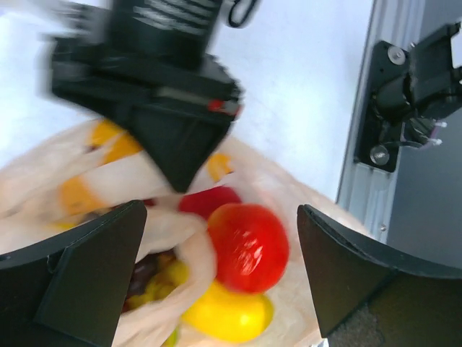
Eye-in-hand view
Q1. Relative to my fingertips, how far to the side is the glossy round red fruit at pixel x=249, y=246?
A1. Right 0.020 meters.

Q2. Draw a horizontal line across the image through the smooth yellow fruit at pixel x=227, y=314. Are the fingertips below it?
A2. No.

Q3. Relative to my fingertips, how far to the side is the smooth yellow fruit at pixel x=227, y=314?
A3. Right 0.004 meters.

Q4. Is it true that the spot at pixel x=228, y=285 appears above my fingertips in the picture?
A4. No.

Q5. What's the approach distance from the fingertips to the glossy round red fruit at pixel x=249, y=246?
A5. Around 0.015 meters.

